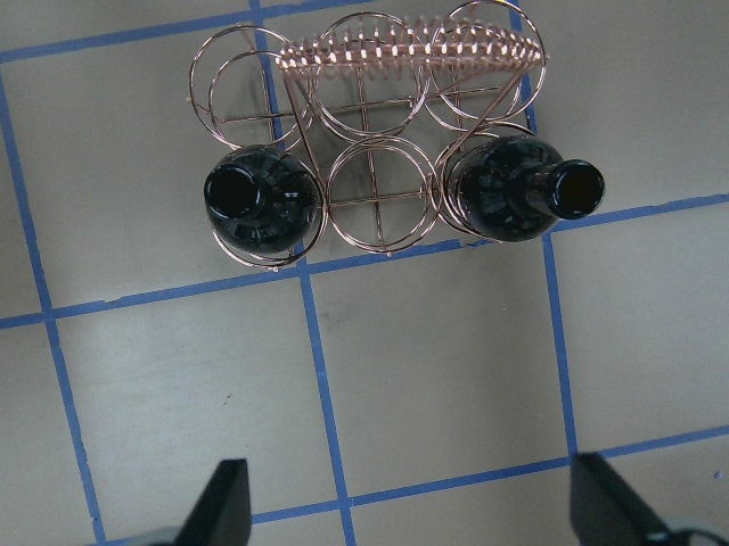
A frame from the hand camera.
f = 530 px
Query: How far is the point at column 686, row 205 from where the picture was taken?
Result: Roughly 51.4 cm from the viewpoint.
Query: In this picture, how far from the camera is the point at column 369, row 215?
Result: Around 49.9 cm.
Query: camera to the point at column 114, row 287 distance pls
Result: About 49.7 cm.
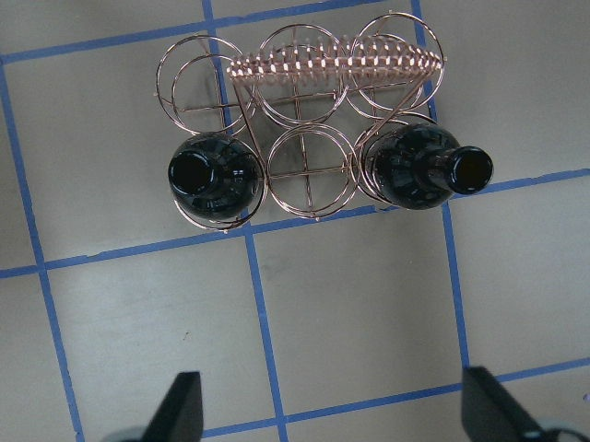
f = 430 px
Query: How far is the point at column 5, row 223 from where the picture was taken?
Result: Roughly 49.0 cm from the viewpoint.
Query: In this picture, how far from the camera is the point at column 272, row 125?
Result: Around 49.2 cm.
Query: camera to the point at column 104, row 289 distance pls
Result: About 50.2 cm.
